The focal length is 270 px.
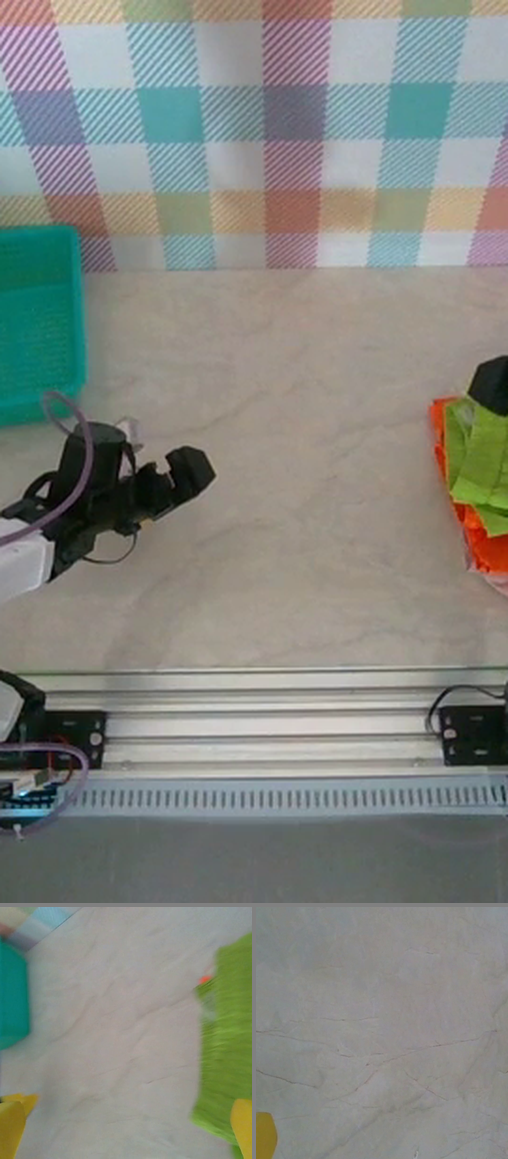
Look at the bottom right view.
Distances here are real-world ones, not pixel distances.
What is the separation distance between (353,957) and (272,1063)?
8.3cm

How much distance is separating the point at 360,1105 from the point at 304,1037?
0.060 metres

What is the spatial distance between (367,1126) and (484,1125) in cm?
14.9

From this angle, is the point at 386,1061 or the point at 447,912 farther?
the point at 447,912

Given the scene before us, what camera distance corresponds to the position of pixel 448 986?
243 millimetres

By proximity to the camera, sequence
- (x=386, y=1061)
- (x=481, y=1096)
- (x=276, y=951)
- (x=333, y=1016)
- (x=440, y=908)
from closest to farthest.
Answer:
(x=276, y=951), (x=333, y=1016), (x=386, y=1061), (x=440, y=908), (x=481, y=1096)

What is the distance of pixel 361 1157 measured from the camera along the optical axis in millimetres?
188

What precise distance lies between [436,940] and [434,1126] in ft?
0.529

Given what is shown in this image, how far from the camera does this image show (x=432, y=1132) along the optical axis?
22.9cm

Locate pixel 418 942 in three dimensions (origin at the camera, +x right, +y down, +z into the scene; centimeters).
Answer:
(3.0, -7.4, 22.1)

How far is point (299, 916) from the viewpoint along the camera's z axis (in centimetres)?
16.3

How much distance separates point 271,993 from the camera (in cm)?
15.4

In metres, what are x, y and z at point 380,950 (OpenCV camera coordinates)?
(-0.001, -0.060, 0.198)

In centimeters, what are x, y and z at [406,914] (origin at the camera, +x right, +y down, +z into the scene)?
(1.9, -9.4, 21.3)

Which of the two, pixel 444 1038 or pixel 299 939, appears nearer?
pixel 299 939

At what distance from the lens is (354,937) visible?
0.605 ft

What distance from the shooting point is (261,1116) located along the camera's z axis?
0.091 meters

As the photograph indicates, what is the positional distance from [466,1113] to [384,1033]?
126 millimetres

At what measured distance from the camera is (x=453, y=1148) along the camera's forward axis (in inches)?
9.70

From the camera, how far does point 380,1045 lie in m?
0.198

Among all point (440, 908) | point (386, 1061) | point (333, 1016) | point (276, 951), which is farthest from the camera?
point (440, 908)

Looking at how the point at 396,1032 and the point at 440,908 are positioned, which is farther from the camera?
the point at 440,908

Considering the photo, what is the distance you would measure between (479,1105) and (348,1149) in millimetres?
150
